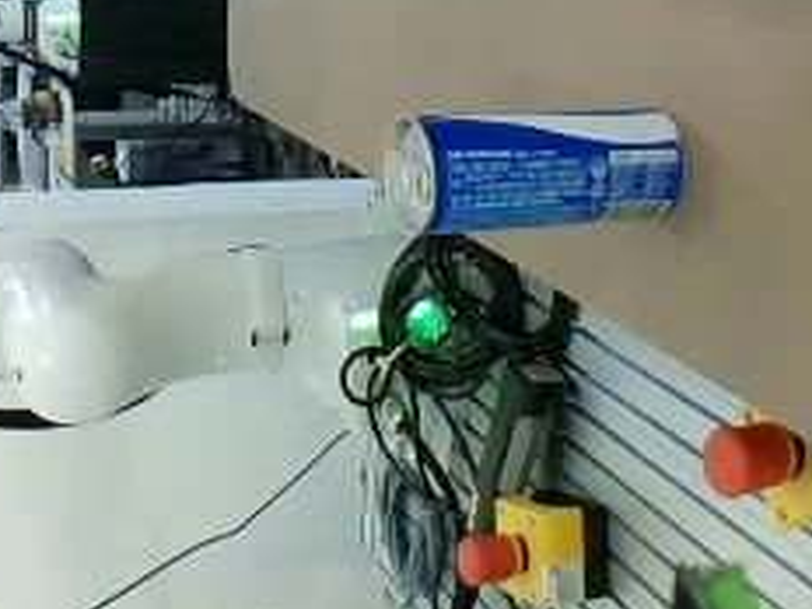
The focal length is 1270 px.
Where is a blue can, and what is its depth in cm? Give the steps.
Pixel: (533, 176)
Edge pixels: (386, 177), (683, 167)
Span in pixels = sqrt((683 - 386)^2 + (177 - 167)^2) = 297 px
Actual span: about 13.8 cm
Distance = focal length * actual span / span in pixels = 1270 * 13.8 / 297 = 59.0 cm
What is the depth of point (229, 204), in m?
2.130
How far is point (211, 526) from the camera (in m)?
2.032
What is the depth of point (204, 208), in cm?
210.7
